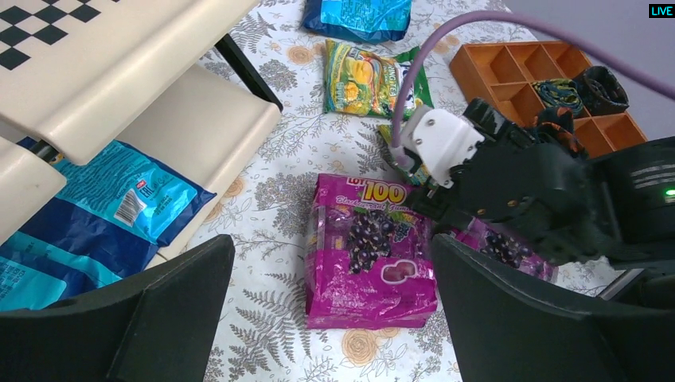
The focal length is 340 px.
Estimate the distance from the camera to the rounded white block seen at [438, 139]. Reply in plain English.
Relative to the camera, the rounded white block seen at [438, 139] sits at a depth of 29.6 centimeters.
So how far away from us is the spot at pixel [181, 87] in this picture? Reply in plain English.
The estimated depth of the spot at pixel [181, 87] from the camera is 43.2 centimeters.
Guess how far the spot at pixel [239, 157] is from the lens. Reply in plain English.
The photo places the spot at pixel [239, 157] at a depth of 41.0 centimeters.
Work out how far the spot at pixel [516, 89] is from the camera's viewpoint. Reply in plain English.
Along the camera's viewing axis, the spot at pixel [516, 89] is 56.8 centimeters out.
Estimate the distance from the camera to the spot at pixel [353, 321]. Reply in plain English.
The distance between the lens and the spot at pixel [353, 321] is 33.6 centimeters.
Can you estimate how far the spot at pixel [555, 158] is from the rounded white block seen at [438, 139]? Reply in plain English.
Between the rounded white block seen at [438, 139] and the spot at pixel [555, 158], the distance is 9.4 centimeters.
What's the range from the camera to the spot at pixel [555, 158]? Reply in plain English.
The photo places the spot at pixel [555, 158] at a depth of 22.4 centimeters.
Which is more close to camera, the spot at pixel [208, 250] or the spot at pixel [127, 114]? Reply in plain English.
The spot at pixel [208, 250] and the spot at pixel [127, 114] differ in depth, and the closer of them is the spot at pixel [208, 250].
